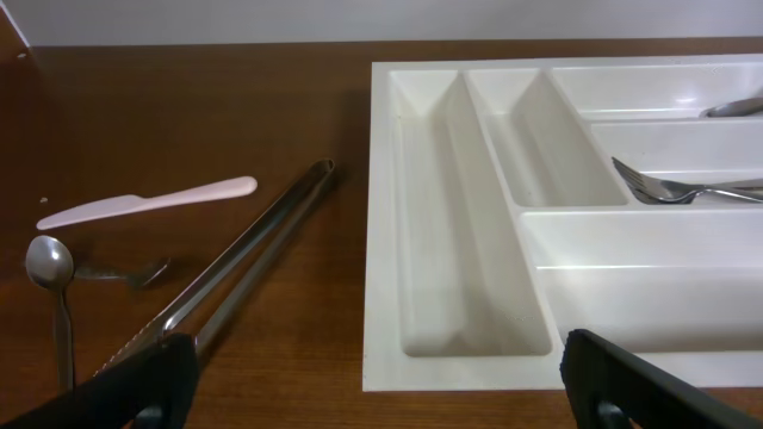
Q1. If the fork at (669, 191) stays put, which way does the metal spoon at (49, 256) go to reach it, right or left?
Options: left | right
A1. right

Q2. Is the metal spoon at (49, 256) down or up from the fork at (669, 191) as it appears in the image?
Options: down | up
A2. down

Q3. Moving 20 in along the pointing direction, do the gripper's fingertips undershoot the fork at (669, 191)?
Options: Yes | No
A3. No

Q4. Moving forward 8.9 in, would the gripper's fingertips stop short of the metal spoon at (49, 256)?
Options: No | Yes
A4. No

